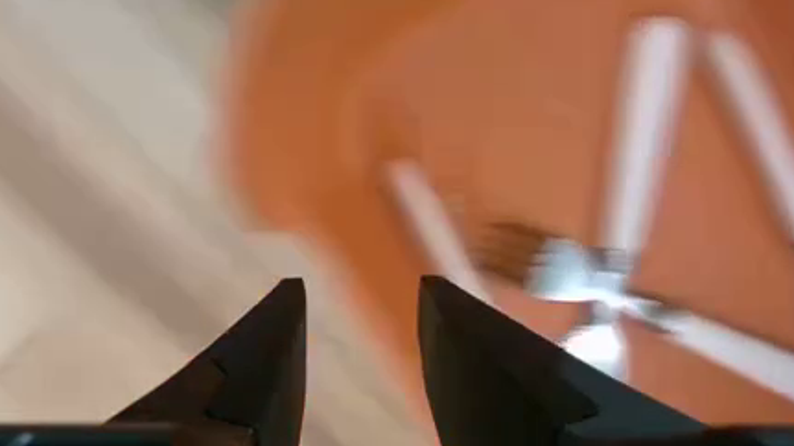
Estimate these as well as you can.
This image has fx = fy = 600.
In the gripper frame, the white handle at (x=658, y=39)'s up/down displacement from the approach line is 3.3cm up.
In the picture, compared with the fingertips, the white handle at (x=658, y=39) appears higher.
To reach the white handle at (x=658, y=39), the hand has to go right.
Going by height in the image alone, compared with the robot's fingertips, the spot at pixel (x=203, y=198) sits higher.
